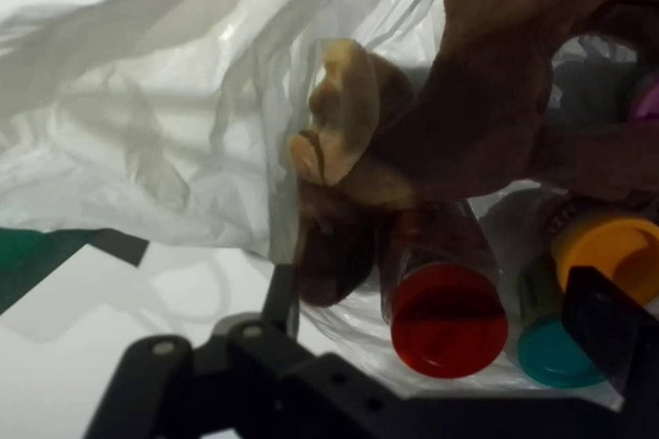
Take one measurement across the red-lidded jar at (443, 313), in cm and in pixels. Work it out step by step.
Real size ~ 7.6 cm
Opposite edges: (424, 206), (455, 377)
Size in the image = sqrt((455 - 424)**2 + (377 - 206)**2) = 174 px
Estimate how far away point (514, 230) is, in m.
0.278
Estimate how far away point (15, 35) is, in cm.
10.9
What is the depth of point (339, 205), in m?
0.224
